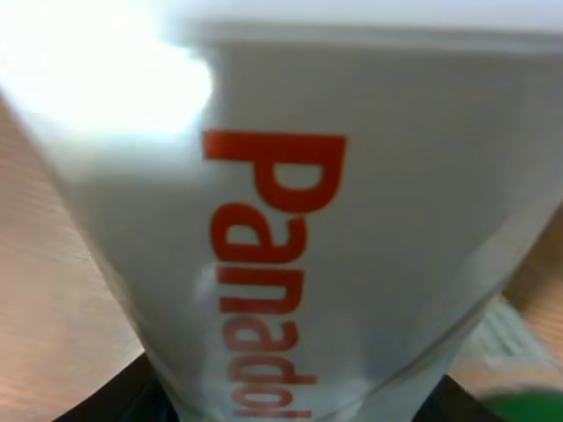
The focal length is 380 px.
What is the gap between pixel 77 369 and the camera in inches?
3.00

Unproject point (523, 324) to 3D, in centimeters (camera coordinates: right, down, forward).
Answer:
(12.3, 5.8, 19.2)

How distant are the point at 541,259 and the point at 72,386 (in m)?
0.190

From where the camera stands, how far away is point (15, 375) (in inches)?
8.08

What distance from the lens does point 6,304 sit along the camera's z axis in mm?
182

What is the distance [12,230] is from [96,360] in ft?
0.369

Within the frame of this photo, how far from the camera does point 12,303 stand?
0.182m

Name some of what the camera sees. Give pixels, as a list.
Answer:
- box (372,211)

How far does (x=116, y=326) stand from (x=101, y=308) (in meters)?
0.012

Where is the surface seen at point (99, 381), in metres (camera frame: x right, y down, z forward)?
(-0.041, 0.038, 0.085)

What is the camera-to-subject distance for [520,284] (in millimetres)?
181

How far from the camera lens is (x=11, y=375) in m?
0.205

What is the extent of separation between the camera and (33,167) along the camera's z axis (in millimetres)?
150

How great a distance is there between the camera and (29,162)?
14.9 centimetres
